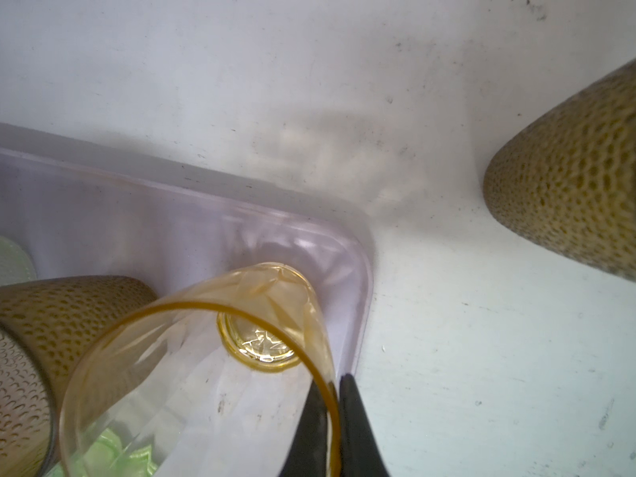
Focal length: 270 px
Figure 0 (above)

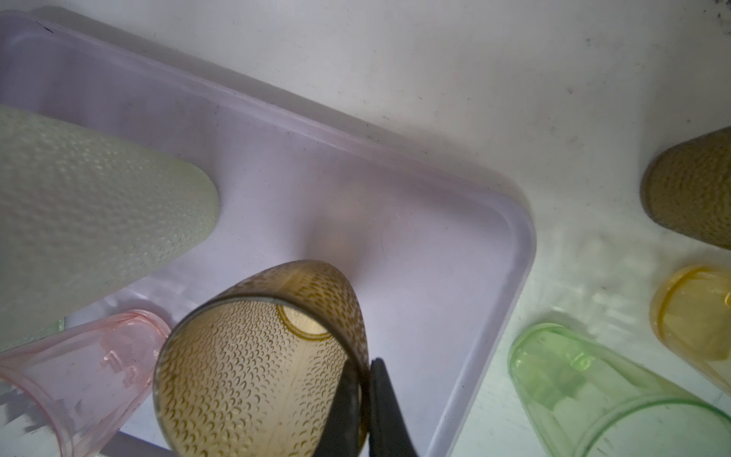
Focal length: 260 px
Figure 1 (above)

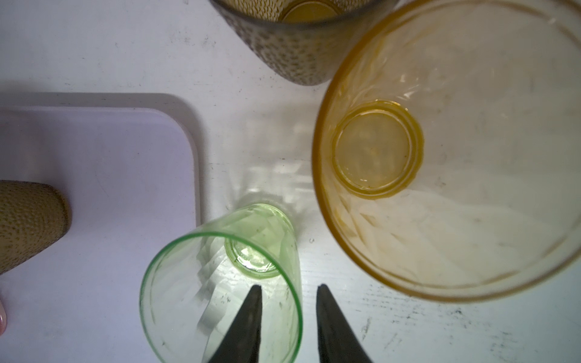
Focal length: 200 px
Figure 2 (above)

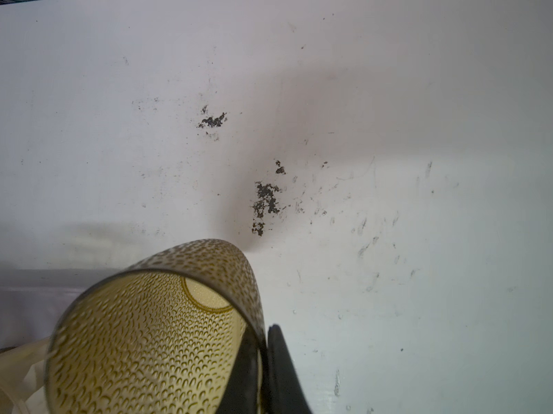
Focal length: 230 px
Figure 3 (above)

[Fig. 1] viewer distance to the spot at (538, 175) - 16.6 centimeters.
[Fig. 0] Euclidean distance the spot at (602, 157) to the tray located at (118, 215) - 22.2 centimeters.
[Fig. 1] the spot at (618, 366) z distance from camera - 12.7 centimeters.
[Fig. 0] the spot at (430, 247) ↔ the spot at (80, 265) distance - 21.4 centimeters.
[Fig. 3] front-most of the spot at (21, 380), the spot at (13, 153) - The spot at (21, 380).
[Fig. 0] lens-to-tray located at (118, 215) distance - 16.8 centimeters.
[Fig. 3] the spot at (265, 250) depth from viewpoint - 21.6 centimeters.
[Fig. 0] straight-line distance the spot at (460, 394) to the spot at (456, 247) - 9.0 centimeters.
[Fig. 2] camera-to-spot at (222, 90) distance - 15.0 centimeters.
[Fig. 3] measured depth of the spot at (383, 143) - 21.3 centimeters.
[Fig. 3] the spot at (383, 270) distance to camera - 20.9 centimeters.
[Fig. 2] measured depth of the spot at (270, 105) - 14.8 centimeters.
